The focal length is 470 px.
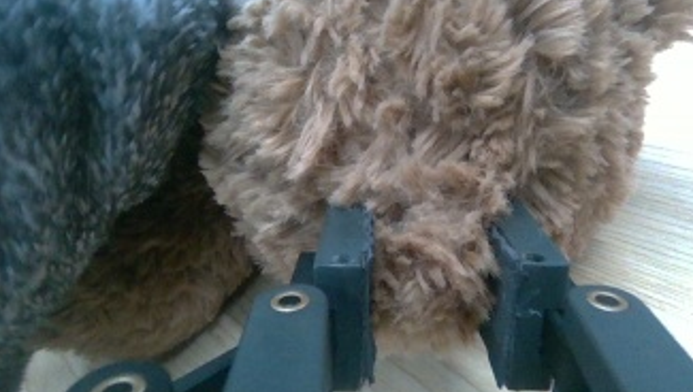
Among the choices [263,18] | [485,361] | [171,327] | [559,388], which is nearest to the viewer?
[559,388]

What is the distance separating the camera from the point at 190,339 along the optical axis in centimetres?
19.2

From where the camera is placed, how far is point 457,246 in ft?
0.260

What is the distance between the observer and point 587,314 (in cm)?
6.4

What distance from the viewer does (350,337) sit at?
2.96 inches

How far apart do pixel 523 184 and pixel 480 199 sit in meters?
0.012

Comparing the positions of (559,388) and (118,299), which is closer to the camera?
(559,388)

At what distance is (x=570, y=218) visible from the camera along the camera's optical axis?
0.090m

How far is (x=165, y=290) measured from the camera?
0.552 feet

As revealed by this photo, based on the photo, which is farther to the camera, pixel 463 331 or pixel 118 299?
pixel 118 299

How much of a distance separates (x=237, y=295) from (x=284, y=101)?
12.5 cm

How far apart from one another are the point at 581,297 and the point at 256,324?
1.90 inches

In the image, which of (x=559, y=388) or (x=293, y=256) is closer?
(x=559, y=388)

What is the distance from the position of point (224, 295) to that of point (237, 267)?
1.3cm

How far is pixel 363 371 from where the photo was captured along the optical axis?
7.8 cm

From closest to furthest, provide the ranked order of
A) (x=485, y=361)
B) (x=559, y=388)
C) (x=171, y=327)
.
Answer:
(x=559, y=388) → (x=485, y=361) → (x=171, y=327)

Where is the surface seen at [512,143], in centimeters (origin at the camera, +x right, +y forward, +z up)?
(3.0, 8.1, 0.9)

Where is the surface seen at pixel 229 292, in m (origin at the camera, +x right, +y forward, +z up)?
(-0.047, 0.192, -0.039)

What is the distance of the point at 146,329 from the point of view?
0.170 metres

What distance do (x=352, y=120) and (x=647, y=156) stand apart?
0.129 metres

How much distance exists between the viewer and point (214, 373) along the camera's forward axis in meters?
0.067

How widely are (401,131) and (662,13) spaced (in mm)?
57

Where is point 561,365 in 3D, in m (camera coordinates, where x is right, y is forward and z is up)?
(0.033, 0.068, -0.026)
